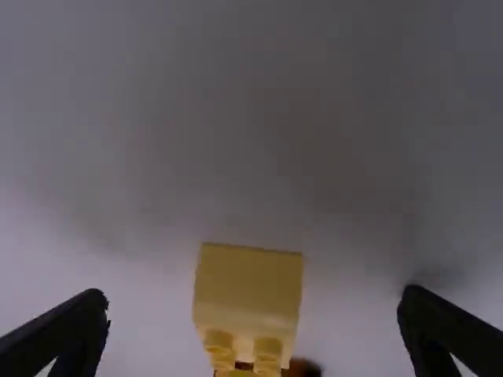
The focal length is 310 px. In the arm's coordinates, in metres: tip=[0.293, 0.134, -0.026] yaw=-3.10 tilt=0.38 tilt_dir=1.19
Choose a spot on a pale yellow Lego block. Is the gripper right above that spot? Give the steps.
Pale yellow Lego block: pixel (247, 287)
Where the gripper would land: (254, 305)
Gap right in the picture ≈ -0.003 m
Gap up in the picture ≈ 0.007 m
Picture right, in the arm's axes = (cos(yaw), sin(yaw)) = (cos(-3.10), sin(-3.10)) = (-0.999, -0.042)
Picture up, in the arm's axes = (-sin(yaw), cos(yaw)) = (0.042, -0.999)
Move = gap right * picture right + gap up * picture up = -0.003 * (-0.999, -0.042) + 0.007 * (0.042, -0.999) = (0.003, -0.007) m
New position = tip + move = (0.293, 0.134) + (0.003, -0.007) = (0.296, 0.127) m
Distance to move = sqrt(0.003^2 + (-0.007)^2) = 0.008 m
Lined up (within 0.02 m)? 0.008 < 0.02, so yes
